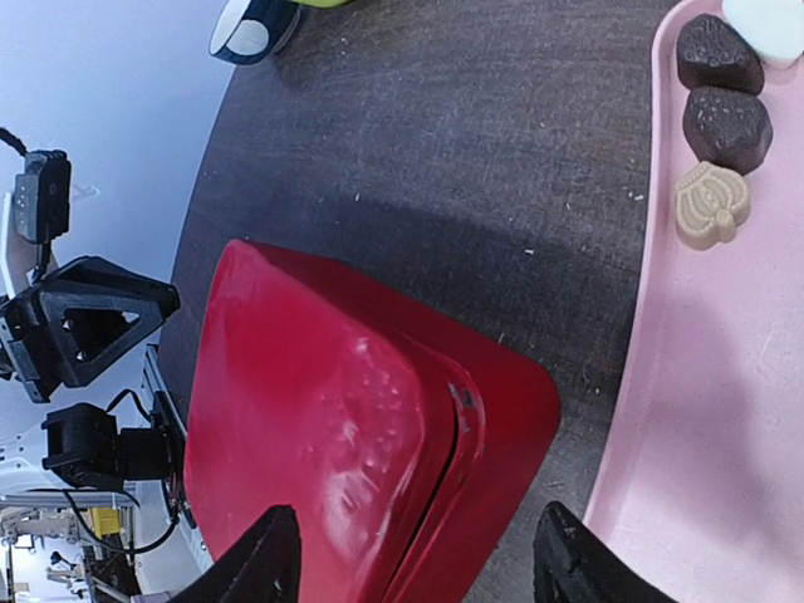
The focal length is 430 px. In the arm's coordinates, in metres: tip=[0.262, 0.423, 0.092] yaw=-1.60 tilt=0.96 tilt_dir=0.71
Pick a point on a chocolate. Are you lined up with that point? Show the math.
Chocolate: pixel (726, 122)
Spot straight below the gripper: (555, 476)
Offset right in the image ≈ 0.084 m
Offset up in the image ≈ 0.105 m
Image right, in the arm's axes = (cos(yaw), sin(yaw)) = (cos(-1.60), sin(-1.60)) = (-0.029, -1.000)
Image up, in the arm's axes = (-sin(yaw), cos(yaw)) = (1.000, -0.029)
Move = offset right · image right + offset up · image up = 0.084 · (-0.029, -1.000) + 0.105 · (1.000, -0.029) = (0.103, -0.087) m
Target = tip + move = (0.262, 0.423) + (0.103, -0.087) = (0.365, 0.336) m
Length of the move = √(0.103² + (-0.087)²) = 0.135 m
Lined up (within 0.02 m)? 0.135 ≥ 0.02, so no
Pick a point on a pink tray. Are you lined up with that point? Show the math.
Pink tray: pixel (696, 503)
Spot straight below the gripper: (555, 476)
Offset right in the image ≈ 0.054 m
Offset up in the image ≈ -0.009 m
Image right, in the arm's axes = (cos(yaw), sin(yaw)) = (cos(-1.60), sin(-1.60)) = (-0.029, -1.000)
Image up, in the arm's axes = (-sin(yaw), cos(yaw)) = (1.000, -0.029)
Move = offset right · image right + offset up · image up = 0.054 · (-0.029, -1.000) + (-0.009) · (1.000, -0.029) = (-0.011, -0.054) m
Target = tip + move = (0.262, 0.423) + (-0.011, -0.054) = (0.251, 0.369) m
Length of the move = √((-0.011)² + (-0.054)²) = 0.055 m
Lined up (within 0.02 m)? 0.055 ≥ 0.02, so no
